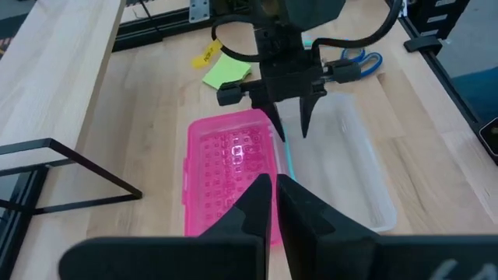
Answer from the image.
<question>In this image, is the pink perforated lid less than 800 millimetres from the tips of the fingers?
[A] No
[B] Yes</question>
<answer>B</answer>
